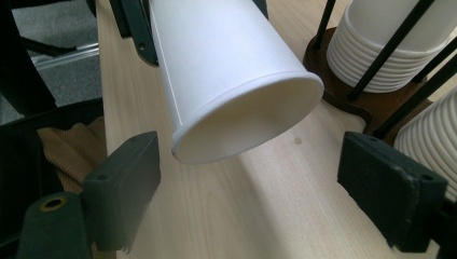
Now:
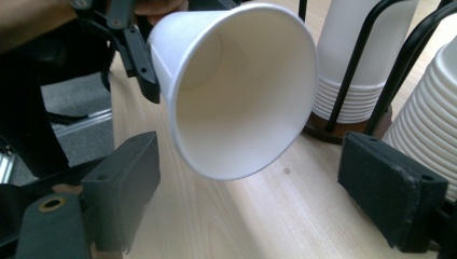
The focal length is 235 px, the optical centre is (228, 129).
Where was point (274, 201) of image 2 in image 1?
[281, 173]
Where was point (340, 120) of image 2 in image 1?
[368, 88]
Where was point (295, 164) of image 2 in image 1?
[308, 134]
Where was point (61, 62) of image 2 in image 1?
out of view
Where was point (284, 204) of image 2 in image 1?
[291, 178]
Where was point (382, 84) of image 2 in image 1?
[432, 51]
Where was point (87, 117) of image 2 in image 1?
[76, 49]
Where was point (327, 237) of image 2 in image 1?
[334, 218]
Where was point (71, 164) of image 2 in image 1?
[59, 102]
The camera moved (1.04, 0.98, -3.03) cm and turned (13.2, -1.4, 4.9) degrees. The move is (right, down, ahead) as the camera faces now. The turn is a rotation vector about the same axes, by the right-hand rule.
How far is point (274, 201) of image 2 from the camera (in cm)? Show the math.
Same point in image 1: (281, 173)
Lens distortion: small
With the camera's turn undone = (281, 173) rotated by (-13.2, 1.4, -4.9) degrees = (297, 228)
Disparity in y = 228 - 201 = 27 px
Pixels from centre = 228 - 129 = 99 px
Depth = (focal length * move down - pixels from centre * move ahead) / disparity = (235 * 0.98 - 99 * (-3.03)) / 27 = (230.3 - (-299.97)) / 27 = 530.27 / 27 = 19.6 cm
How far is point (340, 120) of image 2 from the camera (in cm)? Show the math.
Same point in image 1: (368, 88)
Lens distortion: small
With the camera's turn undone = (368, 88) rotated by (-13.2, 1.4, -4.9) degrees = (371, 130)
Disparity in x = 371 - 340 = 31 px
Pixels from centre = 371 - 228 = 143 px
Depth = (focal length * move right - pixels from centre * move ahead) / disparity = (235 * 1.04 - 143 * (-3.03)) / 31 = (244.4 - (-433.29)) / 31 = 677.69 / 31 = 21.9 cm
